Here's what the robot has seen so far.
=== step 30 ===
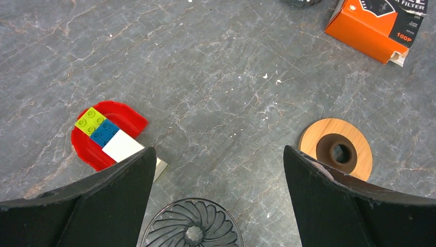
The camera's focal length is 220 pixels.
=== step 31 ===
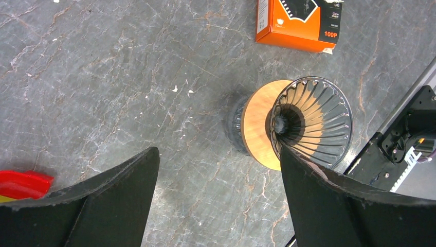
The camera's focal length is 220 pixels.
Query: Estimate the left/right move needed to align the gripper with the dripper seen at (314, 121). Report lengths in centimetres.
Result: right by 12.3
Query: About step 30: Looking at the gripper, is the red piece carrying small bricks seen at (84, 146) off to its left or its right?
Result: left
